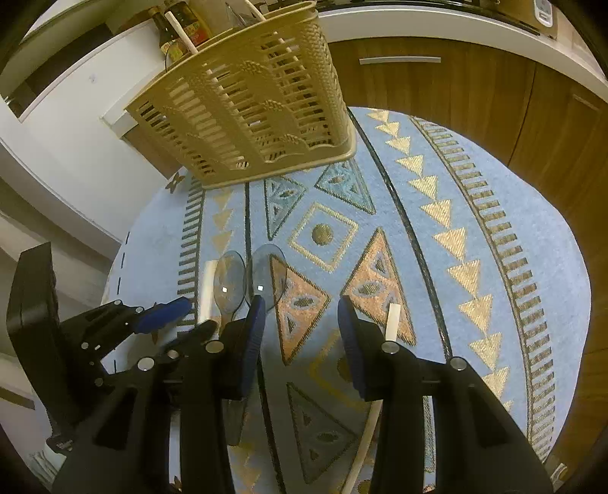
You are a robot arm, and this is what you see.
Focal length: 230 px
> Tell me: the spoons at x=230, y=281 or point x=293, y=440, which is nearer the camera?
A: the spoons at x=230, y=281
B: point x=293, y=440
B
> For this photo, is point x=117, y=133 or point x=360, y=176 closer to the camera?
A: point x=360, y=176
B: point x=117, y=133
A
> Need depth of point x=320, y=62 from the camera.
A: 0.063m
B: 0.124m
B
